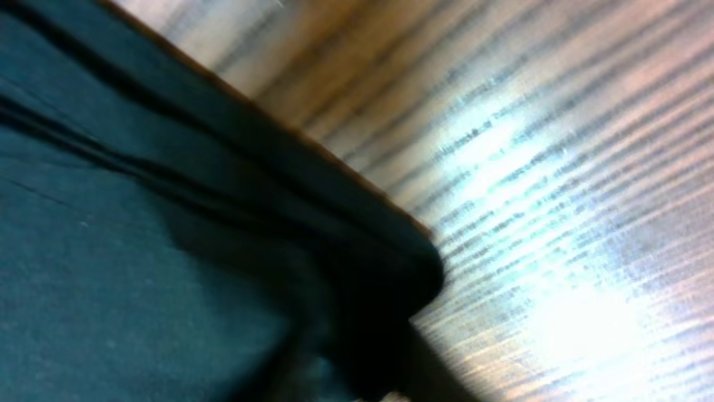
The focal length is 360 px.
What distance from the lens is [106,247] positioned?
0.086 meters

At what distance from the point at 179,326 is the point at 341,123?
0.250ft

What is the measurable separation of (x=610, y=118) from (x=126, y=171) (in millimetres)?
97

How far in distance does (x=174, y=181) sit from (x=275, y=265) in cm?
3.0

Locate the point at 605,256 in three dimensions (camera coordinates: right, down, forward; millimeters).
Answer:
(64, 14, 91)

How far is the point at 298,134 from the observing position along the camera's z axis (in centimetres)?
7.1

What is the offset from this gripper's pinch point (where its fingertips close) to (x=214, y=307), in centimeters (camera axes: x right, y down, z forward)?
(-3.7, -0.6, 0.2)

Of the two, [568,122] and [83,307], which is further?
[83,307]

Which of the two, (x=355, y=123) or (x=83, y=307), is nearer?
(x=355, y=123)

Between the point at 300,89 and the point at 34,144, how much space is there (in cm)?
5.5

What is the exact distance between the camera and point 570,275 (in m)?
0.095

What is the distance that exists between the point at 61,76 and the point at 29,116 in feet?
0.040

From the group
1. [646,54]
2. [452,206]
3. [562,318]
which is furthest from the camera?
[562,318]

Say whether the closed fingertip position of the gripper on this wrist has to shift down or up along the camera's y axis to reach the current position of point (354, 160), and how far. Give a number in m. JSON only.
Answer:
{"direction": "up", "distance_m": 0.043}

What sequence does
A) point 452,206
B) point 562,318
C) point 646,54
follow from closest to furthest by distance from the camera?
1. point 646,54
2. point 452,206
3. point 562,318

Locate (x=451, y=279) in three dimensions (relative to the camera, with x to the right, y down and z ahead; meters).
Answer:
(0.026, 0.021, 0.096)

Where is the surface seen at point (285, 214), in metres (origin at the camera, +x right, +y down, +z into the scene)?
(-0.015, 0.003, 0.081)

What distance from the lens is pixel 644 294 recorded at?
3.94 inches

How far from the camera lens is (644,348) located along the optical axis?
4.59 inches

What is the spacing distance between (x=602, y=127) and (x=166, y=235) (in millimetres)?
96

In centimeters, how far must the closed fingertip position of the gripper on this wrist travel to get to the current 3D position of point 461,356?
4.7

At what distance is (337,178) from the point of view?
0.247ft

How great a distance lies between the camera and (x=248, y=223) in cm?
8.2

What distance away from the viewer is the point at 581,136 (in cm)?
7.1

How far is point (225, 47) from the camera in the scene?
6.2 cm

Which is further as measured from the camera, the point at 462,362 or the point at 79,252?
the point at 462,362

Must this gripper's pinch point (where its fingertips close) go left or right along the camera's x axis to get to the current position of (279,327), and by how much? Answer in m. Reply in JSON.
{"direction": "left", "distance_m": 0.020}
